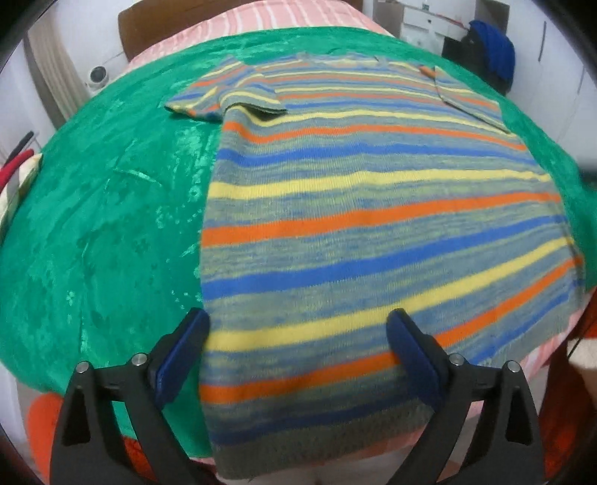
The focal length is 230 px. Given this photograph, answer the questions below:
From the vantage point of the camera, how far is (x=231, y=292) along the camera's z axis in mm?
102

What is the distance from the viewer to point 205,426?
2.97 inches

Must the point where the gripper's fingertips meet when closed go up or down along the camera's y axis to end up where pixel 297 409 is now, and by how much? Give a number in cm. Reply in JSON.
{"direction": "down", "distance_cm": 3.6}

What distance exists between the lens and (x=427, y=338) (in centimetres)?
7.3

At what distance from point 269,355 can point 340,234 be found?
67 millimetres

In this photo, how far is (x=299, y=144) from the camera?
0.148 m

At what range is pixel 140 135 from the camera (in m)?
0.191

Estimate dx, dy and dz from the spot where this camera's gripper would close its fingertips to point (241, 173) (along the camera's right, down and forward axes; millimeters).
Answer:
(-33, -79, 3)

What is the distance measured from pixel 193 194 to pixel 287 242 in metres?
0.072

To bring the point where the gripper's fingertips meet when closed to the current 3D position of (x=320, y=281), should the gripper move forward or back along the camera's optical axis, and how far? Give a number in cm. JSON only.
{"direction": "back", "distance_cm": 2.6}

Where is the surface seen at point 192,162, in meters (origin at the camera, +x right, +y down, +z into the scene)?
(-0.077, -0.062, 0.152)

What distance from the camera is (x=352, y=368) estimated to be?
8.7 cm

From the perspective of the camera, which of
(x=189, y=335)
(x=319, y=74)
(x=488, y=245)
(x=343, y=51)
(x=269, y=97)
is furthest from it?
(x=343, y=51)

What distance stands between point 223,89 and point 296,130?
0.412ft

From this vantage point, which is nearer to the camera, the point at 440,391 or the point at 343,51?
the point at 440,391

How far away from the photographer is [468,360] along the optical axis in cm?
8.4

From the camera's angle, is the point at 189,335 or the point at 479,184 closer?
the point at 189,335

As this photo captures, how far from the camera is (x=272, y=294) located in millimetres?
102

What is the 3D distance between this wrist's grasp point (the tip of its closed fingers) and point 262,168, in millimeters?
86

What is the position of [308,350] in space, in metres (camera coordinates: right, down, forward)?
(0.005, 0.045, 0.092)

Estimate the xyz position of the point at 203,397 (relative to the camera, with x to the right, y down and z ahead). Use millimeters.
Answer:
(-41, 68, 81)

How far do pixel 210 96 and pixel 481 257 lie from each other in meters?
0.279

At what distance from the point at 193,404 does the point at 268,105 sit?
0.692 ft

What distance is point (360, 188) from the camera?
12.8cm

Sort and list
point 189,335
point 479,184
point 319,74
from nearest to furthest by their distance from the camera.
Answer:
1. point 189,335
2. point 479,184
3. point 319,74

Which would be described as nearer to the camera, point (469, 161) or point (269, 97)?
point (469, 161)

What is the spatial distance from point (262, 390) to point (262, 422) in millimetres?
16
